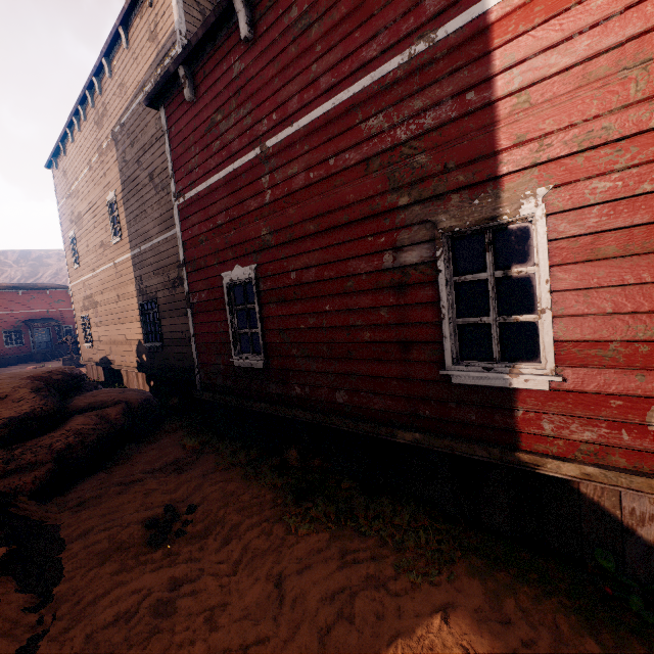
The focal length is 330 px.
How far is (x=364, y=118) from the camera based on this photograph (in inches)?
147

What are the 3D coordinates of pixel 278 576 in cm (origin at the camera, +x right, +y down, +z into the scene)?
(-47, 243, 318)

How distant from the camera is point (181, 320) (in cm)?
934

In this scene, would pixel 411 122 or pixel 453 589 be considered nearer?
pixel 453 589

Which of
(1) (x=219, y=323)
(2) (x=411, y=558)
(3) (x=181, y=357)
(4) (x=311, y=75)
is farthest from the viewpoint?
(3) (x=181, y=357)

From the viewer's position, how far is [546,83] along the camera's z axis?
265 cm

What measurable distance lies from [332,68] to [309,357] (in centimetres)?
369

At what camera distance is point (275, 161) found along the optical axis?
15.7 ft

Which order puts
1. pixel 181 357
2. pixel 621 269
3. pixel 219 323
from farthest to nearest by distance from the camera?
pixel 181 357 → pixel 219 323 → pixel 621 269

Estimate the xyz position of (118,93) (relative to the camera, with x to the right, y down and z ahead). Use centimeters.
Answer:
(-660, -737, 1033)

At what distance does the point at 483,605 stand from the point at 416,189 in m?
3.83

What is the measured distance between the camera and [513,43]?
276cm

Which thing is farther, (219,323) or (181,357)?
(181,357)

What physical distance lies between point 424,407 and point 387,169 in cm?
270

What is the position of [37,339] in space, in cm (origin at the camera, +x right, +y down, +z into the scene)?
(-3386, 149, 3822)

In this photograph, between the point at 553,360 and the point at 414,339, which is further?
the point at 414,339

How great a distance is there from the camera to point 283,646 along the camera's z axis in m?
2.54

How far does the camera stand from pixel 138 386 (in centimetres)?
1261

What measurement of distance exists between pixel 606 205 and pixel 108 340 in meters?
16.4

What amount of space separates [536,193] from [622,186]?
21.4 inches

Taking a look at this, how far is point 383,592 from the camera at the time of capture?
287cm

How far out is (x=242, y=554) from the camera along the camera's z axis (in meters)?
3.54

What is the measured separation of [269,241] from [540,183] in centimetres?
356
